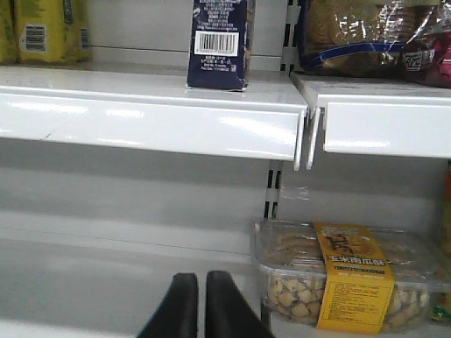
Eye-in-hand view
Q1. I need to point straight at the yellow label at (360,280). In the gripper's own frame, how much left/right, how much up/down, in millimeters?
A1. 183 right, 194 down

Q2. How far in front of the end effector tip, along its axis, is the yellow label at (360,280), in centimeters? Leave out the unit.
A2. 31.8

